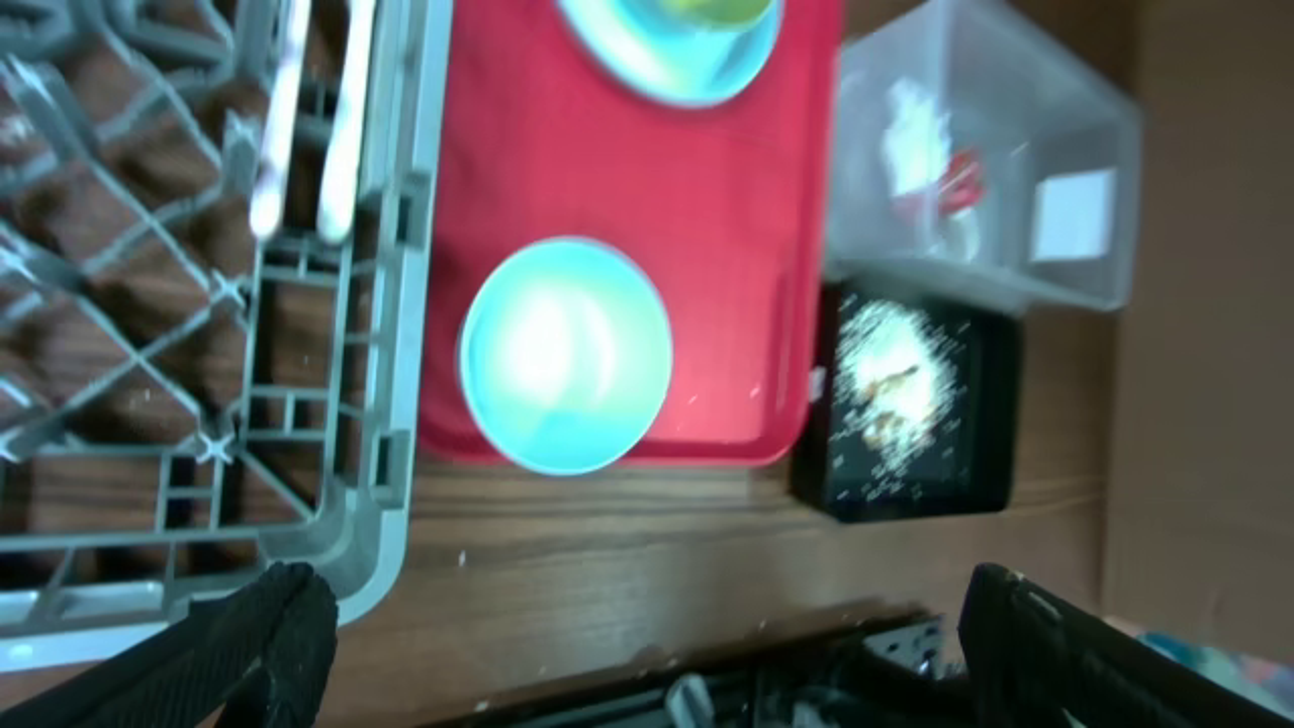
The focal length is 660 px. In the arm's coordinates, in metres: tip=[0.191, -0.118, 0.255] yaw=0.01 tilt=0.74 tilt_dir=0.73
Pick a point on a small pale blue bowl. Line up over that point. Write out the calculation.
Small pale blue bowl: at (563, 344)
Where the gripper would land: (372, 455)
Offset right in the image ≈ 0.114 m
Offset up in the image ≈ 0.045 m
Image right, in the arm's axes = (cos(yaw), sin(yaw)) = (cos(0.01), sin(0.01)) = (1.000, 0.010)
Image up, in the arm's axes = (-sin(yaw), cos(yaw)) = (-0.010, 1.000)
Move = offset right × image right + offset up × image up = 0.114 × (1.000, 0.010) + 0.045 × (-0.010, 1.000) = (0.114, 0.046) m
New position = tip + move = (0.191, -0.118) + (0.114, 0.046) = (0.305, -0.072) m
Distance to move = √(0.114² + 0.046²) = 0.123 m
Already lined up (within 0.02 m)? 0.123 ≥ 0.02, so no
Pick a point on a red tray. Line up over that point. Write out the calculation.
Red tray: at (573, 160)
Where the gripper would land: (372, 455)
Offset right in the image ≈ 0.126 m
Offset up in the image ≈ 0.153 m
Image right, in the arm's axes = (cos(yaw), sin(yaw)) = (cos(0.01), sin(0.01)) = (1.000, 0.010)
Image up, in the arm's axes = (-sin(yaw), cos(yaw)) = (-0.010, 1.000)
Move = offset right × image right + offset up × image up = 0.126 × (1.000, 0.010) + 0.153 × (-0.010, 1.000) = (0.124, 0.154) m
New position = tip + move = (0.191, -0.118) + (0.124, 0.154) = (0.315, 0.036) m
Distance to move = √(0.124² + 0.154²) = 0.198 m
Already lined up (within 0.02 m)? 0.198 ≥ 0.02, so no
